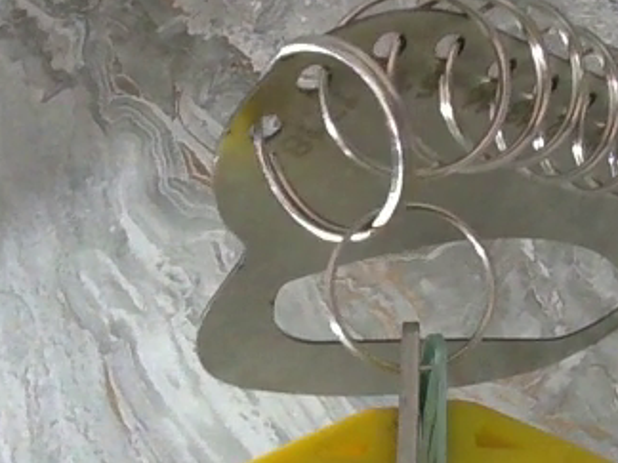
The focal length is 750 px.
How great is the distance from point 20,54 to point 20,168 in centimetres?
5.5

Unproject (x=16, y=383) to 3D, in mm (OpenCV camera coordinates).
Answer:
(-102, 53, 282)

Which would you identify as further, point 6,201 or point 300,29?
point 6,201

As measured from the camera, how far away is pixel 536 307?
0.201m

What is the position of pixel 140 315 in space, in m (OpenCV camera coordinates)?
(-0.056, 0.028, 0.264)

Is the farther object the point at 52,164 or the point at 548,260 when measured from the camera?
the point at 52,164

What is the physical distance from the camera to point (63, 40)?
1.048 ft

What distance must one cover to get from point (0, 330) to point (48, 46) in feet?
0.386

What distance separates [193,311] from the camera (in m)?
0.254

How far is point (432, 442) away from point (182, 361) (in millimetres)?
181

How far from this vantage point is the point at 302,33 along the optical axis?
0.262m

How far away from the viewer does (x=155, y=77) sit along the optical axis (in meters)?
0.290

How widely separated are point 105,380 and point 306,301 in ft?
0.252

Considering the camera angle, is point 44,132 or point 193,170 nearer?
point 193,170

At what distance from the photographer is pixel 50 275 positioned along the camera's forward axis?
0.287 meters

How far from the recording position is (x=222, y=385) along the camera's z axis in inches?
9.52

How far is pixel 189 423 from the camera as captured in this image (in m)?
0.244
